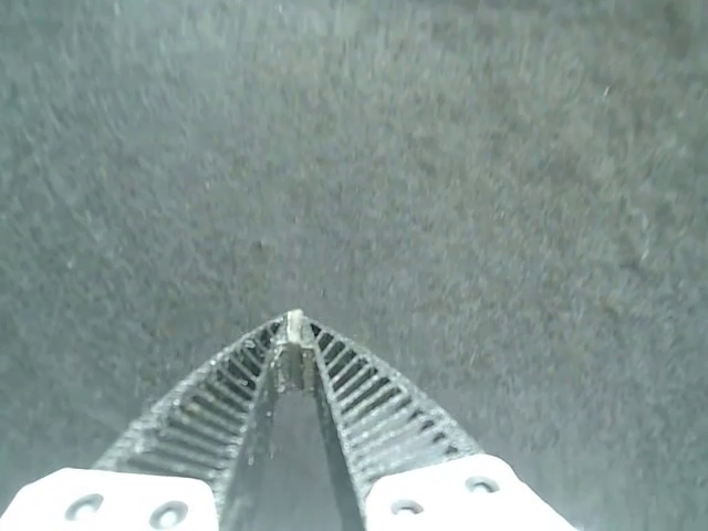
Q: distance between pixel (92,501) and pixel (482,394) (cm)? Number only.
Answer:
10.3
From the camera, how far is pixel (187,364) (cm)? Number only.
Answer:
13.3
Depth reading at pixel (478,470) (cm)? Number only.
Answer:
8.2
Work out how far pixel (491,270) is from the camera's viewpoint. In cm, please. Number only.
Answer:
14.7
